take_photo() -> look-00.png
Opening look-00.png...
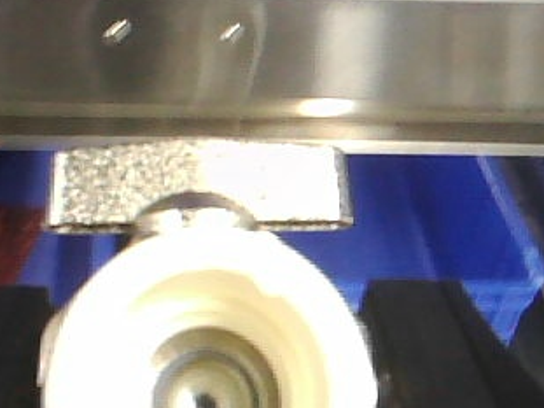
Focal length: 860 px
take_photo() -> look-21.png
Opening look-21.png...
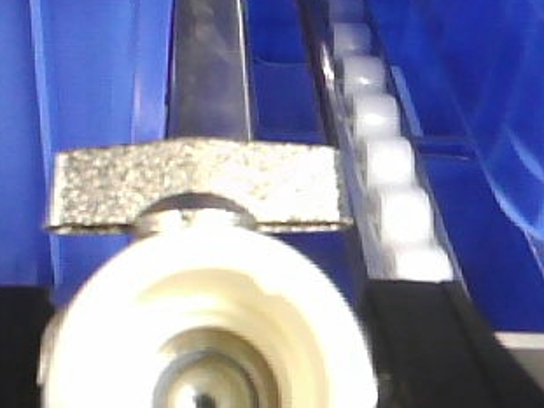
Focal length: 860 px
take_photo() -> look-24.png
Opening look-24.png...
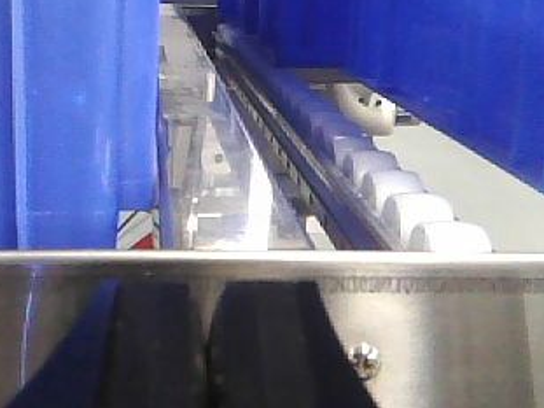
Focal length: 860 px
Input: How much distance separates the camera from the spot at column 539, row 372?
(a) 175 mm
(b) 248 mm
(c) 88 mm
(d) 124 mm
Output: (b) 248 mm
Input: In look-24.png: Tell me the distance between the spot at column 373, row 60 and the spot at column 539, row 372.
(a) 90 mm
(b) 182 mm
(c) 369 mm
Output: (c) 369 mm
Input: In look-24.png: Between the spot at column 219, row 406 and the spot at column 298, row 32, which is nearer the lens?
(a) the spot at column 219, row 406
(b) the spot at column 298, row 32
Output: (a) the spot at column 219, row 406
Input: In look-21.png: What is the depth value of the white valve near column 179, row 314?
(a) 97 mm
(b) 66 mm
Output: (a) 97 mm
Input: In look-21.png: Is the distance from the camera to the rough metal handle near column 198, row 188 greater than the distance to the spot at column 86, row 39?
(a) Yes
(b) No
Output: (b) No
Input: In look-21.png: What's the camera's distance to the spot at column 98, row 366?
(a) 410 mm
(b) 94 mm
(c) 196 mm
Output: (b) 94 mm
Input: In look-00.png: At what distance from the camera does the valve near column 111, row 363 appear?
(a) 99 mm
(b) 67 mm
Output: (a) 99 mm
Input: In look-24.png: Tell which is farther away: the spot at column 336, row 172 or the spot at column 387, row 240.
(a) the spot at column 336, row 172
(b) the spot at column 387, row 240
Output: (a) the spot at column 336, row 172
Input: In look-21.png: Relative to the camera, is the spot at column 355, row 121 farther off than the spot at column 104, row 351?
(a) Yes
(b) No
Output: (a) Yes
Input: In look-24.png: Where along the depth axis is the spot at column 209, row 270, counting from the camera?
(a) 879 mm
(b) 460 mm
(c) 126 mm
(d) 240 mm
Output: (d) 240 mm
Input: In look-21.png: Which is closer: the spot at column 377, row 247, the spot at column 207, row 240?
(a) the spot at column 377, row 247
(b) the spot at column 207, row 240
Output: (b) the spot at column 207, row 240
